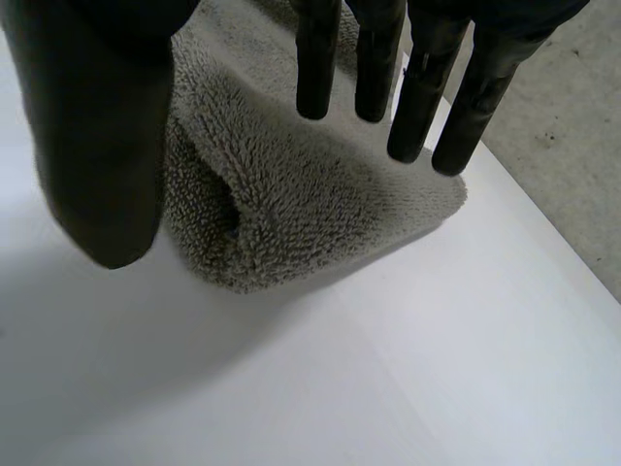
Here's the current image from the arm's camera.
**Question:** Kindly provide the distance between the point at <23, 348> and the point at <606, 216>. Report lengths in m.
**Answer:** 0.688

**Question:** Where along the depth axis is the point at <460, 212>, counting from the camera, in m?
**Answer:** 0.428

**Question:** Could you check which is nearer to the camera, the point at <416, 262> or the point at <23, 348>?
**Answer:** point at <23, 348>

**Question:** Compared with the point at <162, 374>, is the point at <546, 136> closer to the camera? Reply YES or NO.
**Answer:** NO

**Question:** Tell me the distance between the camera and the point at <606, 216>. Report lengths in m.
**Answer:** 0.554

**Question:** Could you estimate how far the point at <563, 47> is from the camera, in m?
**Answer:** 0.542

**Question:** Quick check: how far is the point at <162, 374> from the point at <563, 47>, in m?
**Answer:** 0.654

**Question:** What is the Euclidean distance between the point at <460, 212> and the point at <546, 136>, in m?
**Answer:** 0.273

